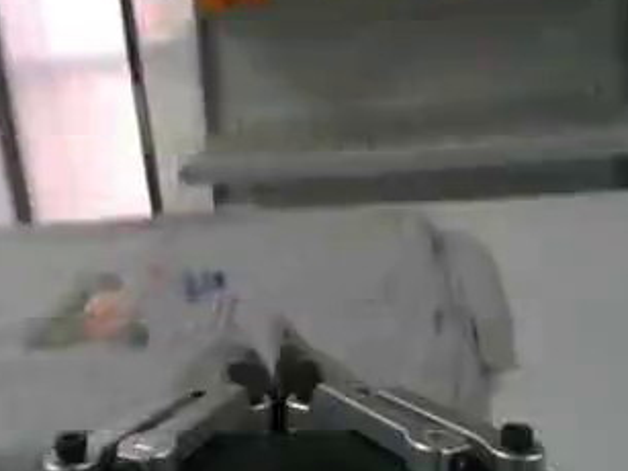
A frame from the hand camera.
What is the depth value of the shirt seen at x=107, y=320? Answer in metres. approximately 0.480 metres
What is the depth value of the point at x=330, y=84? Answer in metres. approximately 1.542 metres
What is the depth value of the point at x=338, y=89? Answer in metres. approximately 1.545 metres
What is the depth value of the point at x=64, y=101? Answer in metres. approximately 1.861 metres
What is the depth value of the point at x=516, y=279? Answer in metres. approximately 0.497 metres
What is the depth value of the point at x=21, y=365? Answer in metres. approximately 0.404 metres
